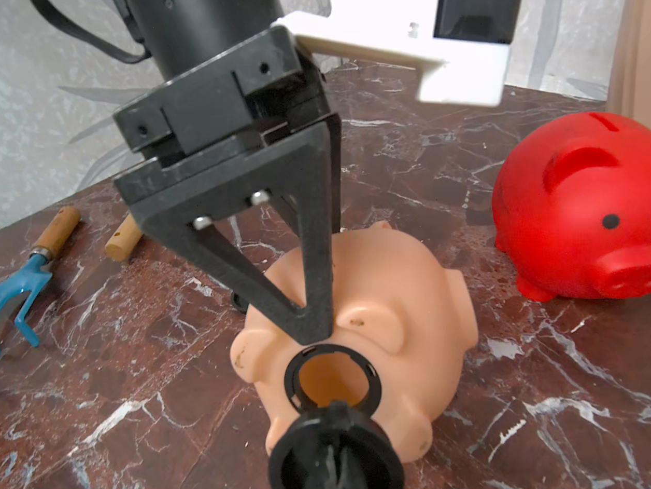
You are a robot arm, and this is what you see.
What's the length of the vector from the red piggy bank at (599, 218) to the peach piggy bank at (384, 293) (mm)? -> Somewhere around 129 millimetres.
How far is the black round plug at (292, 466) to the spot at (380, 49) (mm)? -> Somewhere around 129 millimetres.
What distance is the peach piggy bank at (384, 293) from the camera at (mm)? -> The depth is 148 millimetres.
Straight-line distance, the spot at (118, 217) to the spot at (184, 302) (mm)? -> ~201 millimetres
If I'm looking through this camera, how far away is the black round plug at (292, 466) (mm)? -> The camera is 92 millimetres from the black round plug at (292, 466).
Guess how far the red piggy bank at (599, 218) is from the lens. (in mm) -> Its depth is about 183 millimetres.
need distance the spot at (349, 38) to the spot at (161, 223)
(in mm) -> roughly 87 millimetres
